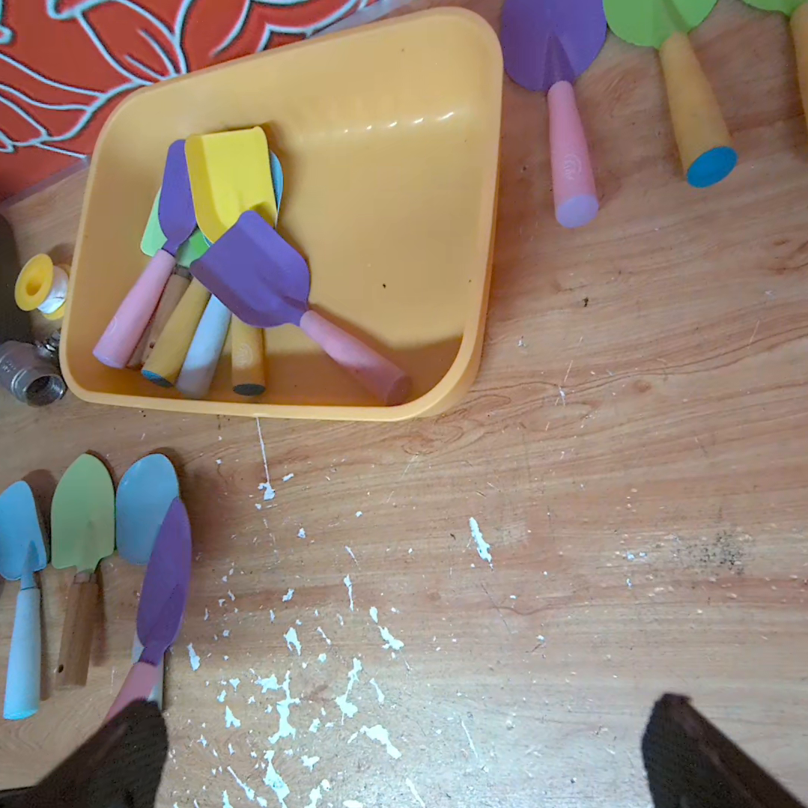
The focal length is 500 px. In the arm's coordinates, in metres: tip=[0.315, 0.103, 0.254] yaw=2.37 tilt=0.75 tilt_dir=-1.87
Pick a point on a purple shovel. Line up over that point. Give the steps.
Purple shovel: pixel (254, 272)
Where the gripper would land: (559, 598)
Error right in the picture: about -0.219 m
Error up in the picture: about 0.226 m
Picture right, in the arm's axes = (cos(yaw), sin(yaw)) = (cos(2.37), sin(2.37)) = (-0.717, 0.697)
Picture up, in the arm's axes = (-sin(yaw), cos(yaw)) = (-0.697, -0.717)
Move = error right * picture right + error up * picture up = -0.219 * (-0.717, 0.697) + 0.226 * (-0.697, -0.717) = (0.000, -0.315) m
Goal = tip + move = (0.315, 0.103) + (0.000, -0.315) = (0.315, -0.212) m
Distance to move = sqrt(0.000^2 + (-0.315)^2) = 0.315 m
Lined up already (within 0.02 m)? 0.315 >= 0.02, so no
